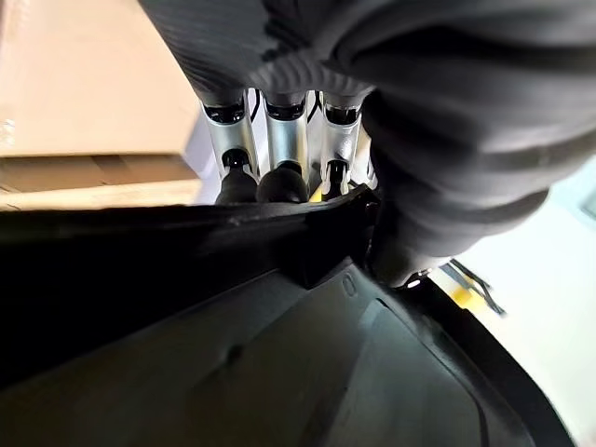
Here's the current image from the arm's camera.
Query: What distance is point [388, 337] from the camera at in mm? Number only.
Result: 106
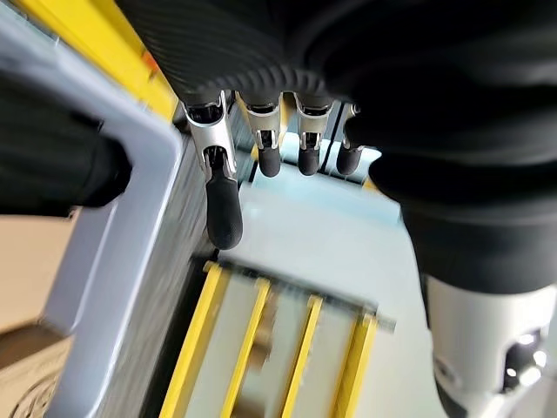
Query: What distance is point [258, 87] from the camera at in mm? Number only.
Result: 82
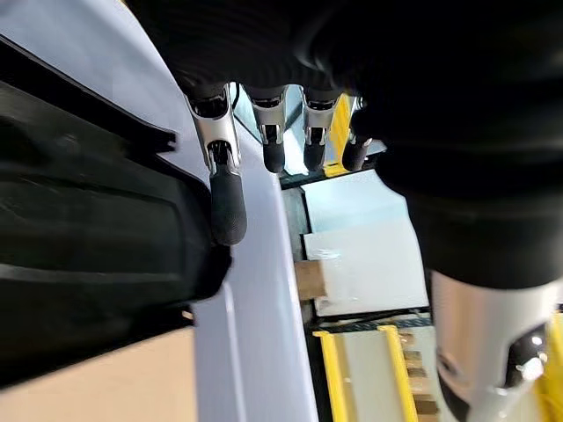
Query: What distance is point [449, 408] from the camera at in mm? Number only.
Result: 91
